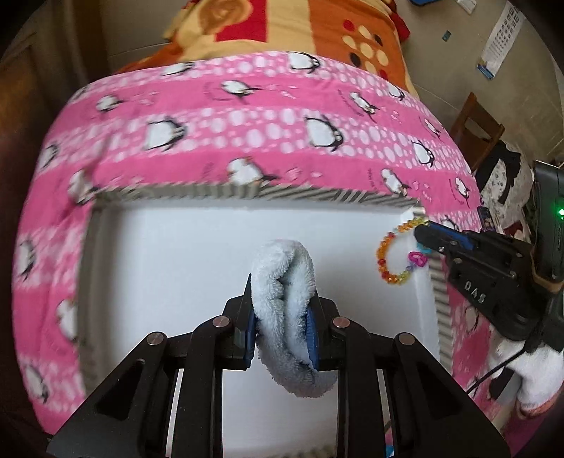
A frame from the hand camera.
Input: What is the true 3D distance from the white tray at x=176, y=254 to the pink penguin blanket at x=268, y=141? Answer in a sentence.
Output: The pink penguin blanket at x=268, y=141 lies at a distance from the white tray at x=176, y=254 of about 6.0 in.
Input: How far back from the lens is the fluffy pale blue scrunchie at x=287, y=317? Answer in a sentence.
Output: In this image, the depth of the fluffy pale blue scrunchie at x=287, y=317 is roughly 3.6 in.
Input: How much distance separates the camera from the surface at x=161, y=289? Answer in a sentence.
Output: Measured from the camera, the surface at x=161, y=289 is 6.0 in away.
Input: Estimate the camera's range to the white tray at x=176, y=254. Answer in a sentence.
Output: The image puts the white tray at x=176, y=254 at a depth of 6.5 in.
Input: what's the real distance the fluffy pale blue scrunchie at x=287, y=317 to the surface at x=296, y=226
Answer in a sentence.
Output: The distance of the fluffy pale blue scrunchie at x=287, y=317 from the surface at x=296, y=226 is about 4.6 in.
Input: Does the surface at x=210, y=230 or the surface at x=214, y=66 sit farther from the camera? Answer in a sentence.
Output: Between the surface at x=210, y=230 and the surface at x=214, y=66, the more distant from the lens is the surface at x=214, y=66.
